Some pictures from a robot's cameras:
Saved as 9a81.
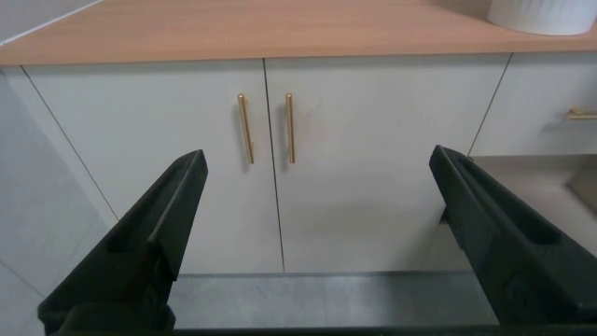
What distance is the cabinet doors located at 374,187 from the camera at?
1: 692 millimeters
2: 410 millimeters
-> 1: 692 millimeters
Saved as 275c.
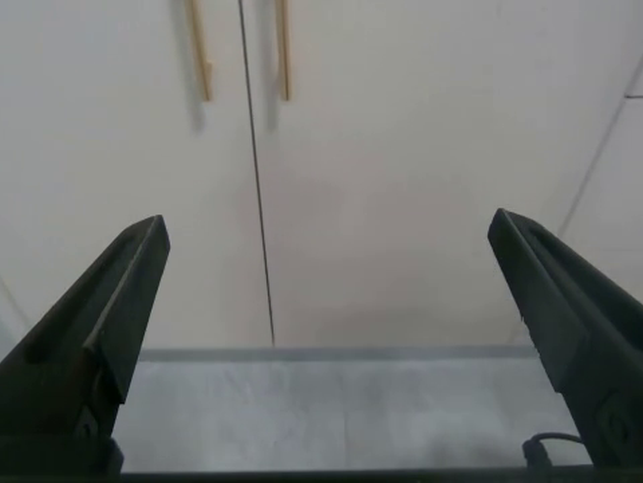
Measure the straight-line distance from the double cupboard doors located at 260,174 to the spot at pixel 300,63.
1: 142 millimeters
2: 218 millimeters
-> 1: 142 millimeters
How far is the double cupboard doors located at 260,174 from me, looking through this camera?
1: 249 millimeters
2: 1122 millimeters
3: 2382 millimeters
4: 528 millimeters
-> 4: 528 millimeters
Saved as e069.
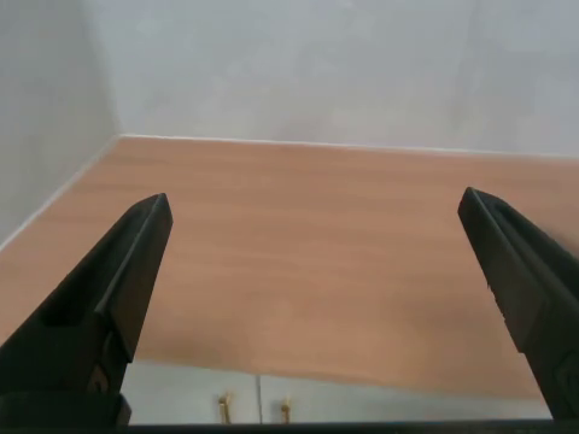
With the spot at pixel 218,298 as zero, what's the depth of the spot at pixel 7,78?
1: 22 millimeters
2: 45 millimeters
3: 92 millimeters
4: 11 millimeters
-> 3: 92 millimeters
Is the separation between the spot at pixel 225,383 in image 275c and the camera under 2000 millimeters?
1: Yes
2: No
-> 1: Yes
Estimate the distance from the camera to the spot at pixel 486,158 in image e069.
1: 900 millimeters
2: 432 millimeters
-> 1: 900 millimeters
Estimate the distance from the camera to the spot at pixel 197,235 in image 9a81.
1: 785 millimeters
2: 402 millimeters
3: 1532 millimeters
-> 1: 785 millimeters
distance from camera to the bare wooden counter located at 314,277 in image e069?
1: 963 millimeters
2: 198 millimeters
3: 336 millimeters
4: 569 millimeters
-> 4: 569 millimeters
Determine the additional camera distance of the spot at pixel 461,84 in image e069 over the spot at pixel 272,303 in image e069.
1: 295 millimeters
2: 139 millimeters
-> 1: 295 millimeters
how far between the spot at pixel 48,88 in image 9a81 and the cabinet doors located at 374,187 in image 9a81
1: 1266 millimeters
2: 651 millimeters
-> 2: 651 millimeters
